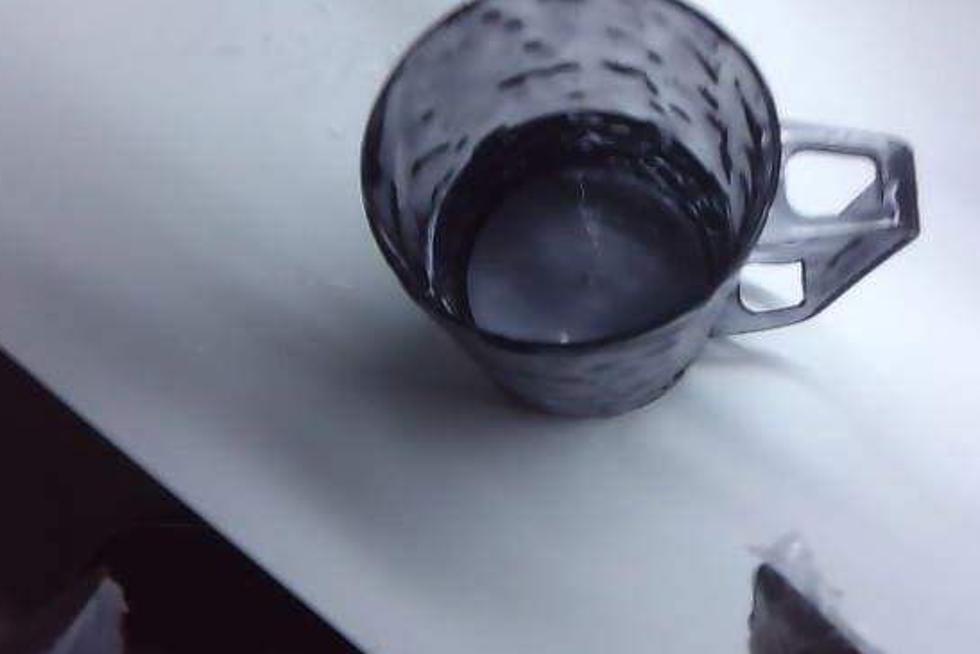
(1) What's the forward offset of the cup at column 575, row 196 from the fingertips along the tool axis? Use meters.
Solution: 0.151
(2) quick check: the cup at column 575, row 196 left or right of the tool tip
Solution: right
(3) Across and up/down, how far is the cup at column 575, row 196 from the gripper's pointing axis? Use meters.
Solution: 0.024 right; 0.029 down
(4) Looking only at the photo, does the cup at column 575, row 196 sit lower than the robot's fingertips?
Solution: no
